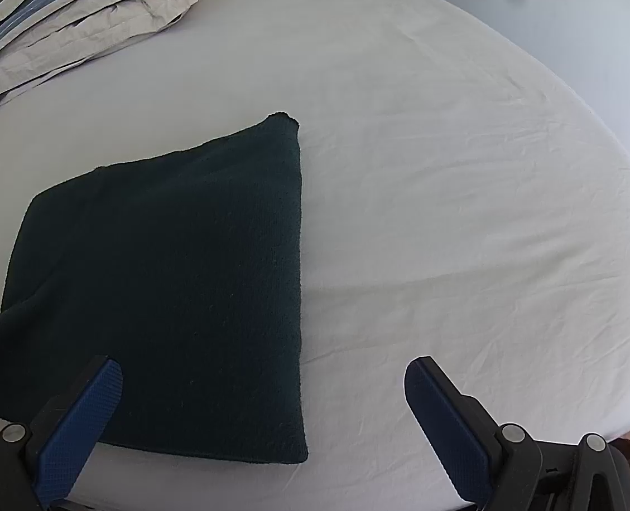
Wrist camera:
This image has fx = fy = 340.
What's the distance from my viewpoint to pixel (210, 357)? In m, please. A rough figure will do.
Approx. 0.20 m.
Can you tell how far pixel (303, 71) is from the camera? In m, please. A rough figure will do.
Approx. 0.48 m.
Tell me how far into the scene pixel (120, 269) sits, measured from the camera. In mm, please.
Approx. 230 mm.
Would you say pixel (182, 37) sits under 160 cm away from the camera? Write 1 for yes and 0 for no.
1
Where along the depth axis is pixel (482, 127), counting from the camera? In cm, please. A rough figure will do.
Approx. 40 cm.
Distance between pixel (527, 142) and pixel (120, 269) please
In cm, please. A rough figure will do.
Approx. 51 cm.
